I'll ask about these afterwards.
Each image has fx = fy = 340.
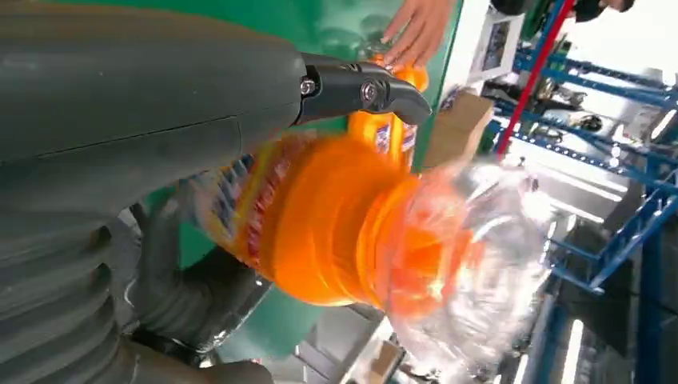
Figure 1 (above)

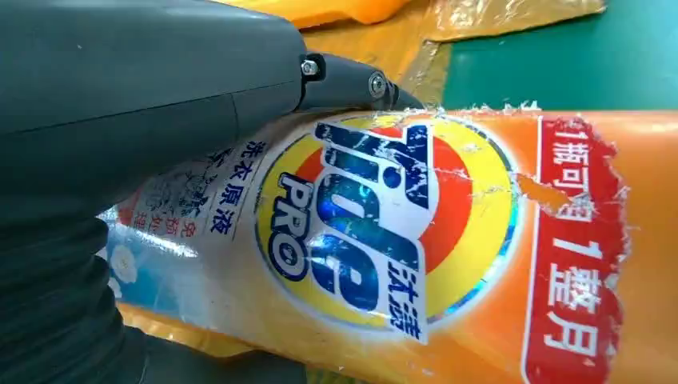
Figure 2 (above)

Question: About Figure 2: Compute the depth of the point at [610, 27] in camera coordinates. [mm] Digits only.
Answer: 233

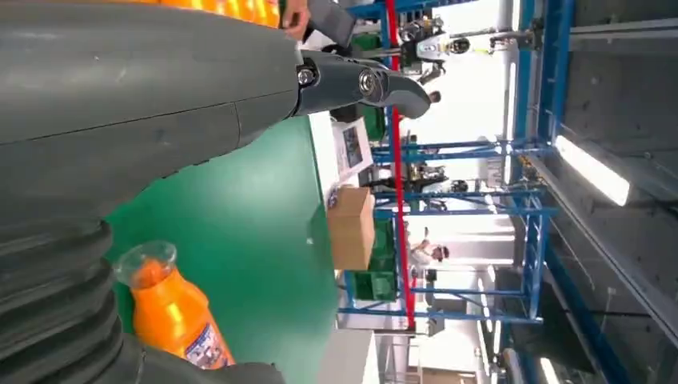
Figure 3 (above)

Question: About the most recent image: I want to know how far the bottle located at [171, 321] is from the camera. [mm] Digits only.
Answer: 340

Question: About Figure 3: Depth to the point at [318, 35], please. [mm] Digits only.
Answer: 876

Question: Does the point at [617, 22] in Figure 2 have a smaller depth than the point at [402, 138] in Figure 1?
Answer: yes

